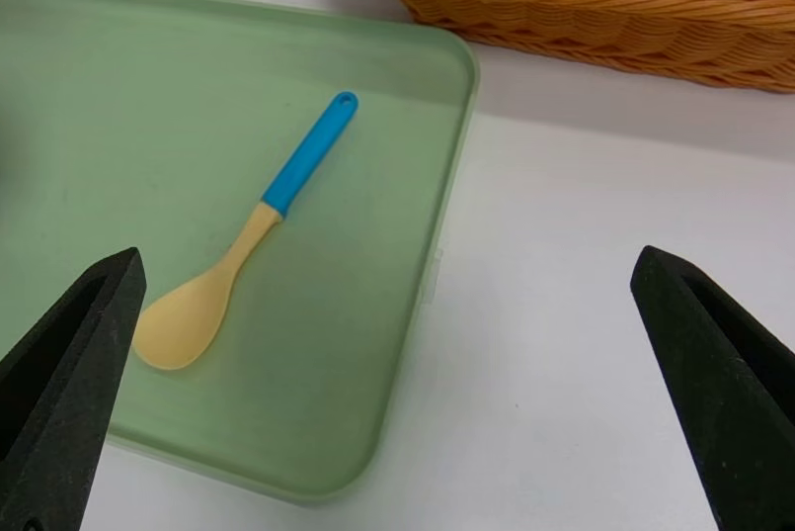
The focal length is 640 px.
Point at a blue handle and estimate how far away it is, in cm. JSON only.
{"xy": [337, 115], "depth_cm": 34.6}
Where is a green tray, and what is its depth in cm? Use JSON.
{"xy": [125, 102], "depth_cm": 39.6}
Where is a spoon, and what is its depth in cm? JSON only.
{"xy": [179, 324], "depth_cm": 33.4}
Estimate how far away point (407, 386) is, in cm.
31.5
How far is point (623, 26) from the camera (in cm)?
30.8
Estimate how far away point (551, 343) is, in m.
0.311
